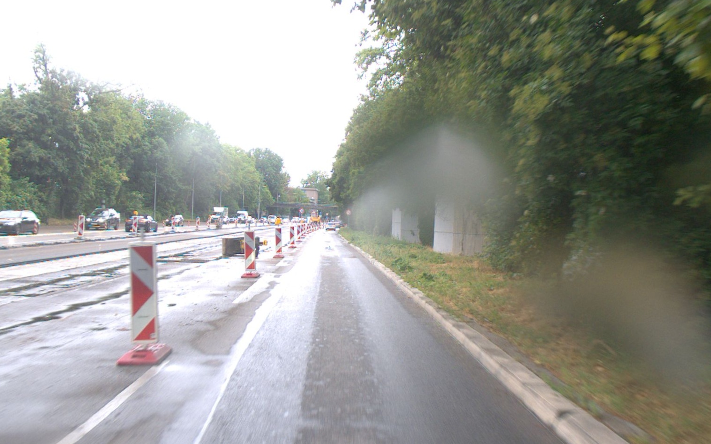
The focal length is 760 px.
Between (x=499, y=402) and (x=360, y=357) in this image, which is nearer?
(x=499, y=402)

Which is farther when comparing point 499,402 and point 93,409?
point 499,402

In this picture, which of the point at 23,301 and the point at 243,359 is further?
the point at 23,301

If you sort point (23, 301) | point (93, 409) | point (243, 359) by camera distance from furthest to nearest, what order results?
point (23, 301)
point (243, 359)
point (93, 409)

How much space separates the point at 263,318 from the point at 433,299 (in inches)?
132

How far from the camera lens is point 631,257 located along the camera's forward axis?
27.5 feet

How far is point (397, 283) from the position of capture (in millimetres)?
19180

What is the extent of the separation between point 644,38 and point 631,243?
3.77m

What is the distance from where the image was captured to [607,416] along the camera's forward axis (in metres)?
5.54

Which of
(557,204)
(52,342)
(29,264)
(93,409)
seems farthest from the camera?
(29,264)

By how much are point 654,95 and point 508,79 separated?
179 centimetres

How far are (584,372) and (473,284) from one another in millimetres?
10010

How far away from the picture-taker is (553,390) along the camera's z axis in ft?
21.0

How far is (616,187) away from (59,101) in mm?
62544

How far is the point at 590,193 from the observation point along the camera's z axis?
328 inches

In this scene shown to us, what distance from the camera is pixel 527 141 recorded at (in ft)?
27.6

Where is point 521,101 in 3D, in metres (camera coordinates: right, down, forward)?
(1.88, -1.30, 8.53)

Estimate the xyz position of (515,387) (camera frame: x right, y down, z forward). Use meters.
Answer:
(1.52, 1.49, 7.13)

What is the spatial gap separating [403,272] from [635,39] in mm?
17170

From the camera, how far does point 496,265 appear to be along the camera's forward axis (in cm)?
2376

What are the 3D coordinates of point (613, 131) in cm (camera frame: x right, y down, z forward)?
(283, -95, 826)

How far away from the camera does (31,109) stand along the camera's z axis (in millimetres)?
61492

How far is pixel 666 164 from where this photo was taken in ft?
27.6
